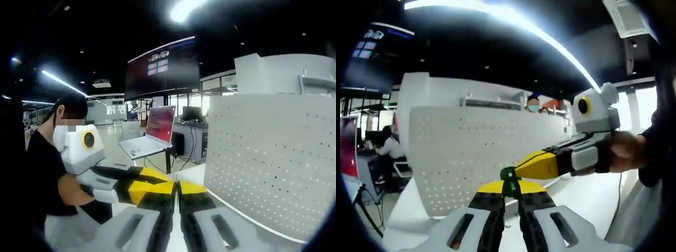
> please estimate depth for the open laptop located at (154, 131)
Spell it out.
Eighty centimetres
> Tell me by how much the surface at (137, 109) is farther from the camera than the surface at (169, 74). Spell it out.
Four hundred thirteen centimetres
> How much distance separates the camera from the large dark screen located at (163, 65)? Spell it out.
Fifty-nine centimetres
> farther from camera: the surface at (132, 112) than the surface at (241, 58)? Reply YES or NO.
YES
